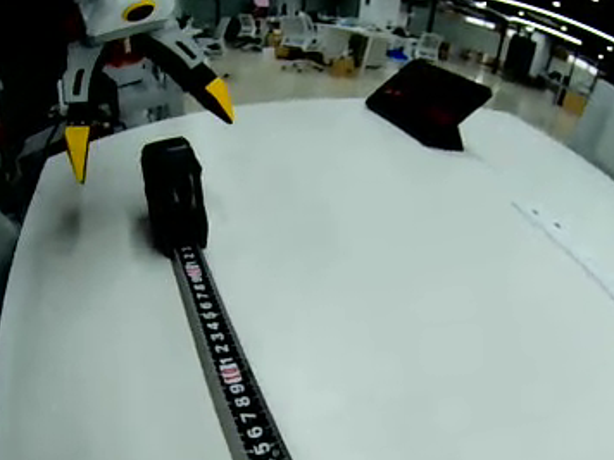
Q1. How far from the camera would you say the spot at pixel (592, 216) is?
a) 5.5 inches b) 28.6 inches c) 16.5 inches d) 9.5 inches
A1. c

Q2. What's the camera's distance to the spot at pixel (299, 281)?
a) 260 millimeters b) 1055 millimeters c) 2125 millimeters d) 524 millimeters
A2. a

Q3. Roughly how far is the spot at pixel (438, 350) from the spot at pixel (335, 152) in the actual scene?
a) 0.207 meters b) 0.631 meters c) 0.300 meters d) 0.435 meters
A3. c

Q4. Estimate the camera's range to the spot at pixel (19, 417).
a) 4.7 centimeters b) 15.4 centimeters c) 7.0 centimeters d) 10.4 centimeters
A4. b

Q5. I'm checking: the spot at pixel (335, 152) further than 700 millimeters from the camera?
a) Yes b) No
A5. b

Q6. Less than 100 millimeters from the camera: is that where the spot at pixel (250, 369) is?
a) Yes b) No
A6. b

